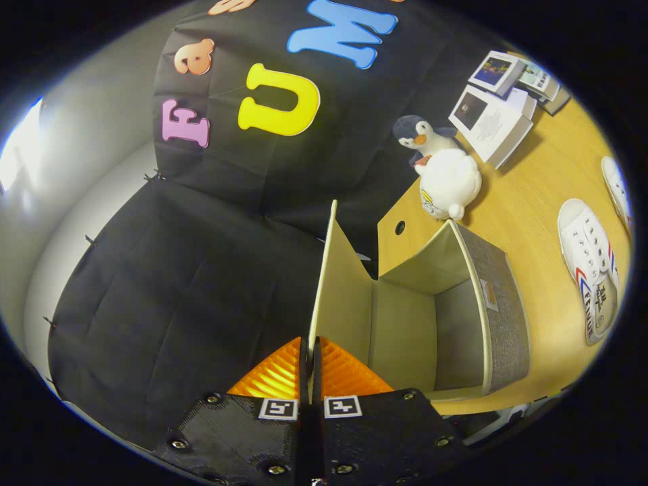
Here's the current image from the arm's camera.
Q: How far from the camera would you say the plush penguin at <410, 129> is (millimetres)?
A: 447 mm.
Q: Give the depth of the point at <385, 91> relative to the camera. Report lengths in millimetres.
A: 538 mm.
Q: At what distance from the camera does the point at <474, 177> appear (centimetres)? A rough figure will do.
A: 37 cm.
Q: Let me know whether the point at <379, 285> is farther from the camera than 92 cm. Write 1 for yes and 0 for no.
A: 0
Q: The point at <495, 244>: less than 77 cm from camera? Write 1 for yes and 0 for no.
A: 1
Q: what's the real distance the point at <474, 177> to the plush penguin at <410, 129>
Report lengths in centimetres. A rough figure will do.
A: 21 cm.
